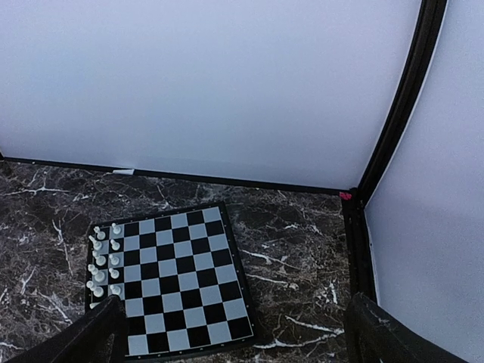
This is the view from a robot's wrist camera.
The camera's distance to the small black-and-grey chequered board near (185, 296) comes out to 38.2 cm.
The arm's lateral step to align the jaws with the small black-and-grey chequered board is 8.0 cm left.
